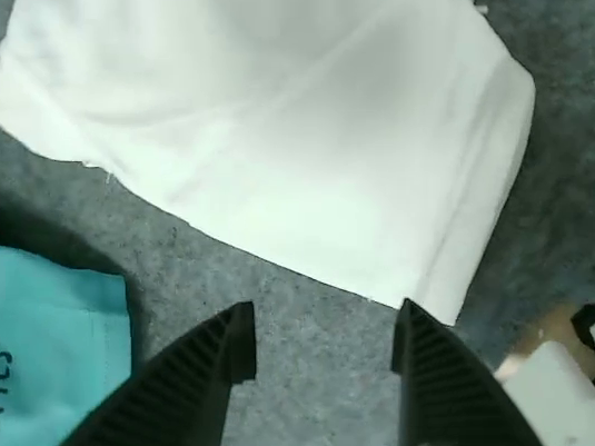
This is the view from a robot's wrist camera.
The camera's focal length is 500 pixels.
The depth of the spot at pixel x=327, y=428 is 238 mm.
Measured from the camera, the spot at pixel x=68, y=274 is 229 mm away.
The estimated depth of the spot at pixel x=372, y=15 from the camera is 193 mm.
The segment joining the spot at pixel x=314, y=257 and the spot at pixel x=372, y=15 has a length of 100 mm.
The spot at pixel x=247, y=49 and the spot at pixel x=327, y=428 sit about 174 mm from each other.
